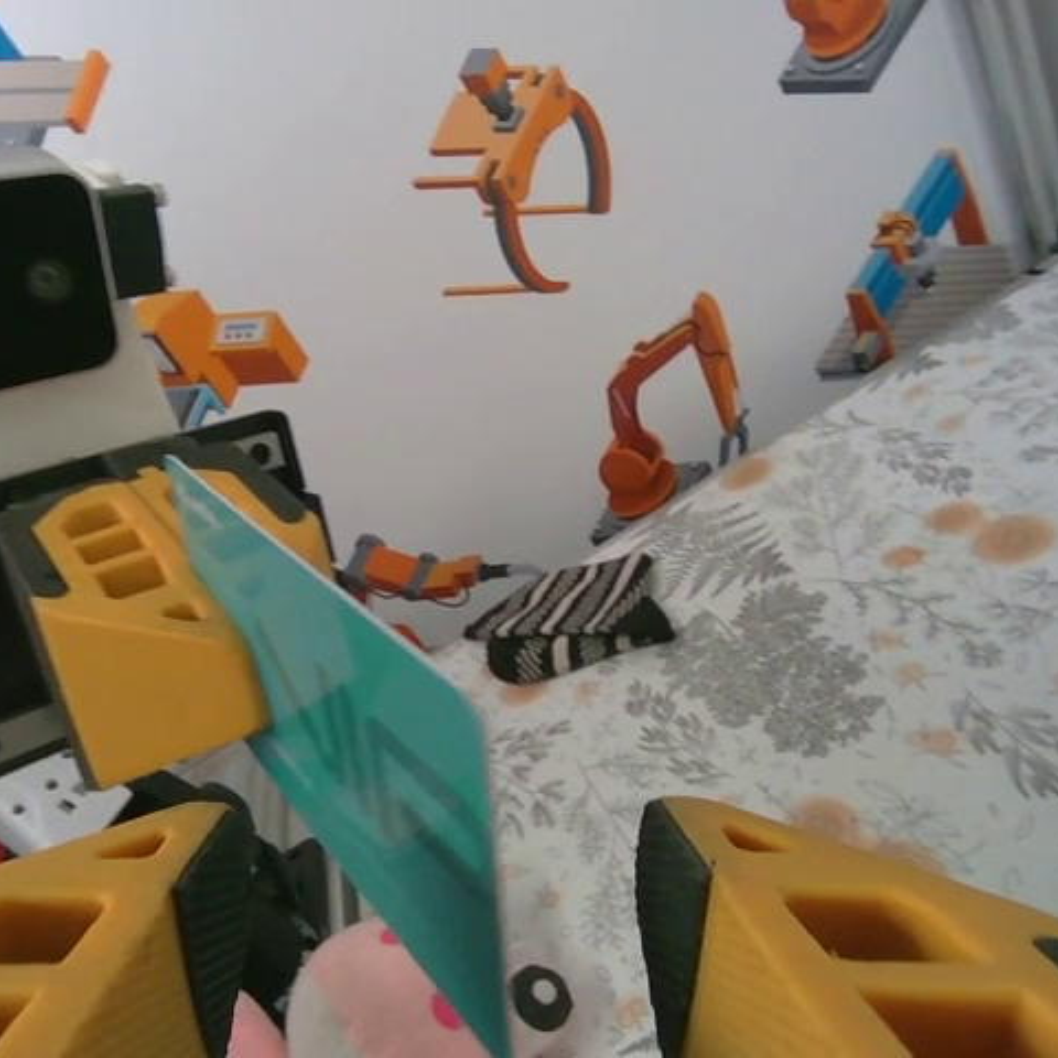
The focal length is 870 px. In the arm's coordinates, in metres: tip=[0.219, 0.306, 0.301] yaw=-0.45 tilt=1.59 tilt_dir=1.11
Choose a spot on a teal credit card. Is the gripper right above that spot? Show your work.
Teal credit card: pixel (375, 743)
Where the gripper would land: (444, 843)
Error right in the image ≈ -0.004 m
Error up in the image ≈ 0.010 m
Image right, in the arm's axes = (cos(yaw), sin(yaw)) = (cos(-0.45), sin(-0.45)) = (0.900, -0.435)
Image up, in the arm's axes = (-sin(yaw), cos(yaw)) = (0.435, 0.900)
Move = error right × image right + error up × image up = -0.004 × (0.900, -0.435) + 0.010 × (0.435, 0.900) = (0.001, 0.011) m
Goal = tip + move = (0.219, 0.306) + (0.001, 0.011) = (0.220, 0.317) m
Distance to move = √(0.001² + 0.011²) = 0.011 m
Lined up (within 0.02 m)? 0.011 < 0.02, so yes
